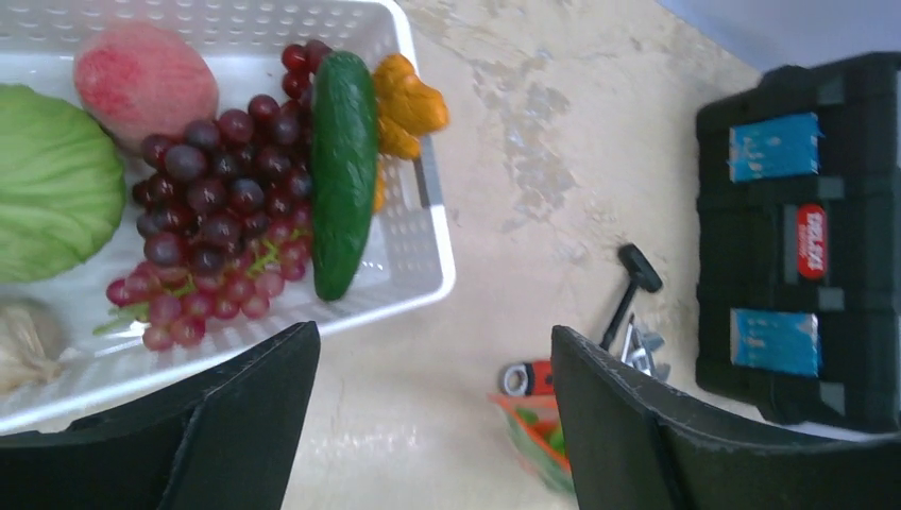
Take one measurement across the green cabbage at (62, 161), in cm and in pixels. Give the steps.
Real size: about 8.8 cm
Edge pixels: (62, 100), (62, 271)
Size in pixels = 271 - 100 = 171 px
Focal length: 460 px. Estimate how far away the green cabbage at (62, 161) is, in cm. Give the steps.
Distance = focal length * real size / size in pixels = 460 * 8.8 / 171 = 23.7 cm
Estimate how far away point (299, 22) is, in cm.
30.2
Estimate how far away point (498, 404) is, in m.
0.45
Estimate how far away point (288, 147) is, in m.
0.30
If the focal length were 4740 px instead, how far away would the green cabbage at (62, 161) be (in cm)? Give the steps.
Distance = focal length * real size / size in pixels = 4740 * 8.8 / 171 = 243.9 cm
